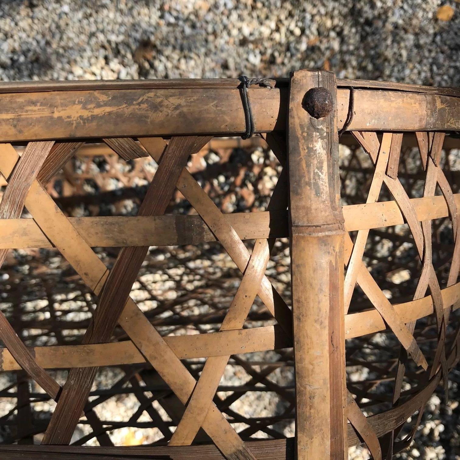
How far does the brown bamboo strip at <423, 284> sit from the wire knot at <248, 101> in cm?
19.9 cm.
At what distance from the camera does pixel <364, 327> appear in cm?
41.3 cm.
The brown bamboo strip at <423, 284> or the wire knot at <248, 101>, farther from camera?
The brown bamboo strip.
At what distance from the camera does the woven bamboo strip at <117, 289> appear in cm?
38.6 cm.
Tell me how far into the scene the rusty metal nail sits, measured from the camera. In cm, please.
36.7 cm.
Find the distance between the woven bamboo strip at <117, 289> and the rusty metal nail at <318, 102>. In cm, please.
18.0 cm.
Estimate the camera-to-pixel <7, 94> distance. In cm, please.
36.6 cm.
